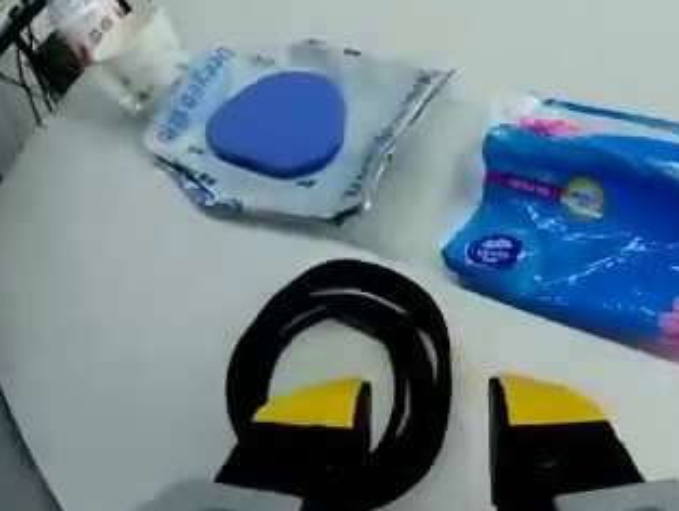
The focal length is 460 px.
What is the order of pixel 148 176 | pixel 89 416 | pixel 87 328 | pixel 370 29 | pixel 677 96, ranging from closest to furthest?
pixel 677 96, pixel 89 416, pixel 87 328, pixel 370 29, pixel 148 176

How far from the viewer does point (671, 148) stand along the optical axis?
14.6cm

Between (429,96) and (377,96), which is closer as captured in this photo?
(429,96)

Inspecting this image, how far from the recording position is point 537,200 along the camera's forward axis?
6.95 inches

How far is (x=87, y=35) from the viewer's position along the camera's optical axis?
1.013 feet

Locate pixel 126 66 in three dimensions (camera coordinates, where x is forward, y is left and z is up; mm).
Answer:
(289, 162, 128)

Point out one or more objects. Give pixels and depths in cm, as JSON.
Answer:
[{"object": "coil", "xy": [342, 341], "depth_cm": 20.1}, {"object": "tissue pack", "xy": [613, 243], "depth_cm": 15.7}]

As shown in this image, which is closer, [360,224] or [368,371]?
[368,371]

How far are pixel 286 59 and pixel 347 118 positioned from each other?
0.092m

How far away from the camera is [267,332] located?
208 millimetres

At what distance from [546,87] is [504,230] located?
0.317 feet

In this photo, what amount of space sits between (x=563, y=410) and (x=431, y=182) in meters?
0.148

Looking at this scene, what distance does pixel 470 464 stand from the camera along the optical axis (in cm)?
15.5

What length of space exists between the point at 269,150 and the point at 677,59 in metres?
0.244

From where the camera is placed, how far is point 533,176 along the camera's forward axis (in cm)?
17.3

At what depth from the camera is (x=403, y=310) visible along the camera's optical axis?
0.187 meters

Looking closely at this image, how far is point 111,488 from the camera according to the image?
0.213 m

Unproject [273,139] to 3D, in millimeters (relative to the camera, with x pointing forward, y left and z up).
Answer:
(263, 40, 67)
